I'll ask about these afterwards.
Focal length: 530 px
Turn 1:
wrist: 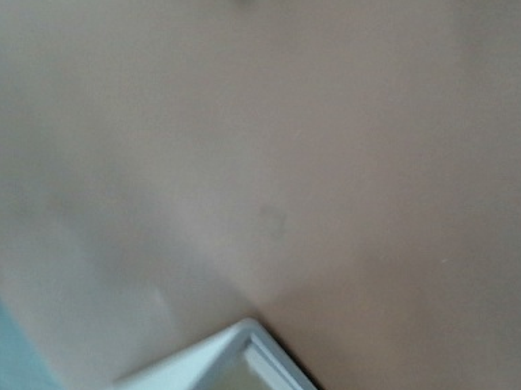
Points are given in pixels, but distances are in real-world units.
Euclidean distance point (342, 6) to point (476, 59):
0.075 m.
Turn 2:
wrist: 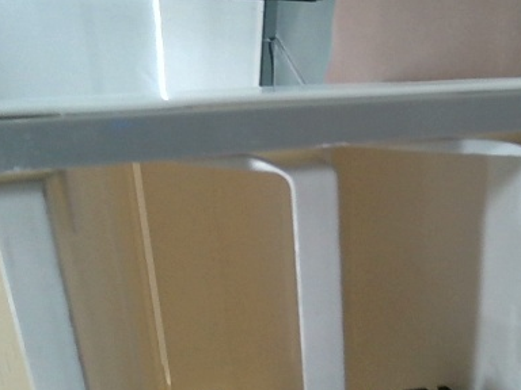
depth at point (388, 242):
0.231 m.
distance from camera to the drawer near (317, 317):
0.128 m.
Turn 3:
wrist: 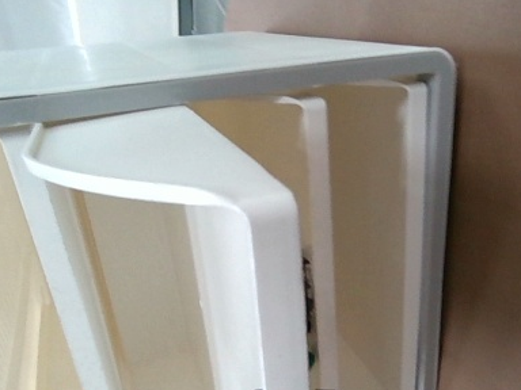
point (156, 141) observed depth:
0.185 m.
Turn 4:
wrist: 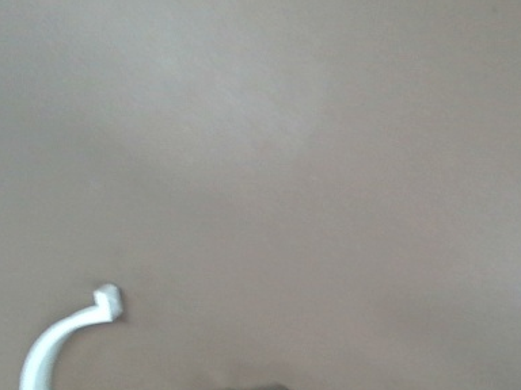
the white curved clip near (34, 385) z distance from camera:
0.485 m.
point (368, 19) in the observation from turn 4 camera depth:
0.445 m.
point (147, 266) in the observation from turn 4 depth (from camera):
0.481 m.
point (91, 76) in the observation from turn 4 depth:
0.493 m.
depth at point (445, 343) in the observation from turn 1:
0.339 m.
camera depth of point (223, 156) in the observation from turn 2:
0.121 m.
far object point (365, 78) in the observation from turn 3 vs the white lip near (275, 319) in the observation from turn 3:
Point (365, 78) in the observation from turn 3.
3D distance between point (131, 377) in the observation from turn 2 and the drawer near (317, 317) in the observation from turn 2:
0.100 m.
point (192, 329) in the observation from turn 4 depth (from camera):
0.472 m.
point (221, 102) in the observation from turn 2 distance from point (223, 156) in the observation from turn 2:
0.012 m.
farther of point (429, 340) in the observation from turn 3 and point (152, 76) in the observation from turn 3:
Point (429, 340) in the observation from turn 3.
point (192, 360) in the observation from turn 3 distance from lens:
0.534 m.
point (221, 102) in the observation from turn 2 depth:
0.116 m.
